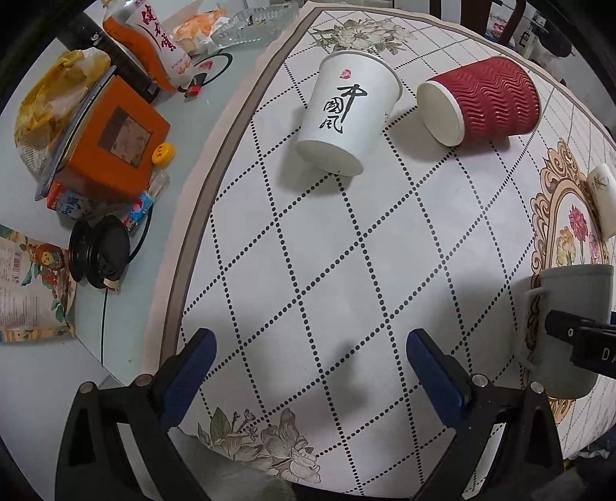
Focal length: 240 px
- Along the viewing direction, how far away is the spot at 243,443?
- It's 0.163 m away.
- Which is further into the scene, the spot at 145,269 or the spot at 424,192?
- The spot at 145,269 is deeper.
- Camera distance of the spot at 348,387?
- Depth: 0.160 m.
- How far is the spot at 426,318 from me, looking through this camera?
- 0.159 m or so.
